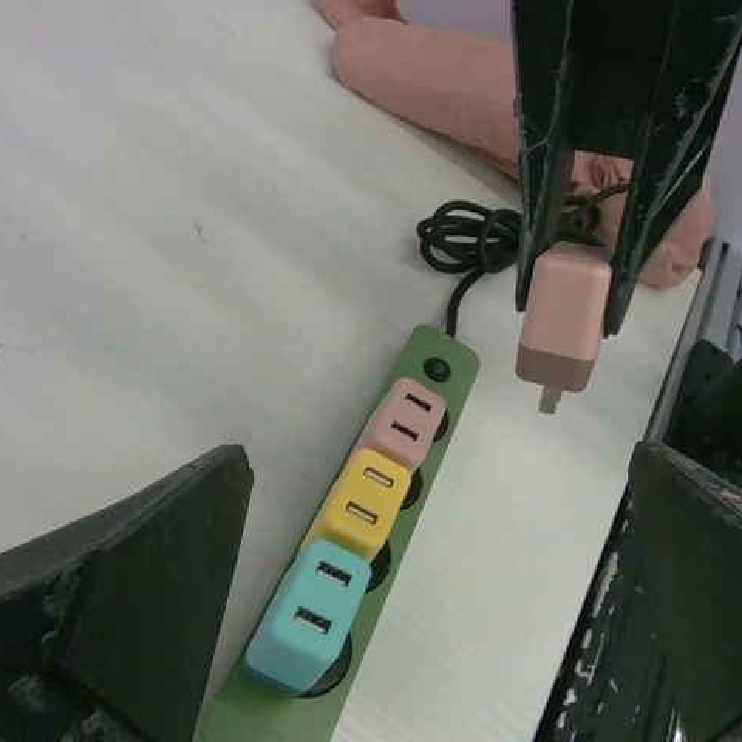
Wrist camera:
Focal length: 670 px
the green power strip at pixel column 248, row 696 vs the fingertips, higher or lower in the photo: Lower
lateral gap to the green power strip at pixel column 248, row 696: Left: 7.0 centimeters
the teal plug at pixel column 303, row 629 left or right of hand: Left
